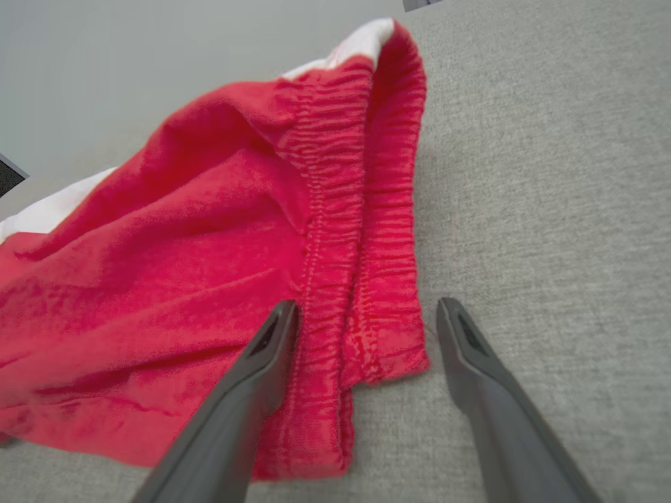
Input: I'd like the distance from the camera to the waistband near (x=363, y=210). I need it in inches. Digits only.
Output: 4.3
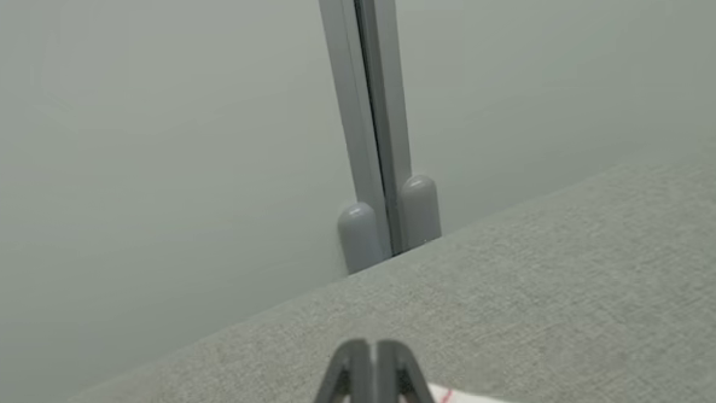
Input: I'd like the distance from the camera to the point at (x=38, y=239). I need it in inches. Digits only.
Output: 18.1
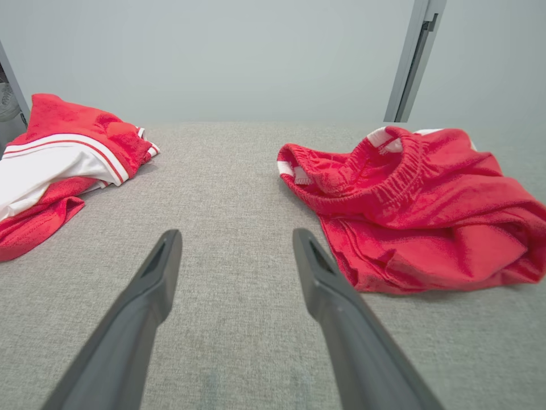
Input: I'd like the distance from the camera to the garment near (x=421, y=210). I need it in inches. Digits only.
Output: 8.1
